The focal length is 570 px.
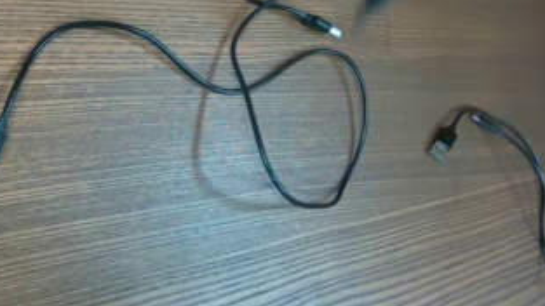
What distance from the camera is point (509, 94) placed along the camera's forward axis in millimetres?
587

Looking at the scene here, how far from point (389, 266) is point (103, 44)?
0.28m

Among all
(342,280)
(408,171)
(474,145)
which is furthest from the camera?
(474,145)

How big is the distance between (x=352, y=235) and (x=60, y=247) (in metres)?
0.22

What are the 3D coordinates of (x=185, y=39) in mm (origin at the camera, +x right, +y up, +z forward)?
(-53, 69, 338)

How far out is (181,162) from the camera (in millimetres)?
331

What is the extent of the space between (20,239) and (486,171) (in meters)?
0.43

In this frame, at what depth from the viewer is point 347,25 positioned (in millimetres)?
437

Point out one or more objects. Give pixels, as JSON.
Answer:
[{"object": "thin black looped cable", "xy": [242, 82]}]

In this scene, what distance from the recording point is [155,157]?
1.047ft

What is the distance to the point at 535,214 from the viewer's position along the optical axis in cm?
60.8

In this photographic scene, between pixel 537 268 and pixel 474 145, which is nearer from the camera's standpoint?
pixel 474 145

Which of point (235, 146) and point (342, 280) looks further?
point (342, 280)

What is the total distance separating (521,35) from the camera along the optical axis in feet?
1.99

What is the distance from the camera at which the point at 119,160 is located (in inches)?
11.94

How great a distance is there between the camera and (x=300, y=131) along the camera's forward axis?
398 mm

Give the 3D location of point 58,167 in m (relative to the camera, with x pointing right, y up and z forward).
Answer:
(-0.111, -0.008, 0.279)

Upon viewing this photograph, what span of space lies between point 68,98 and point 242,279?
0.16 metres
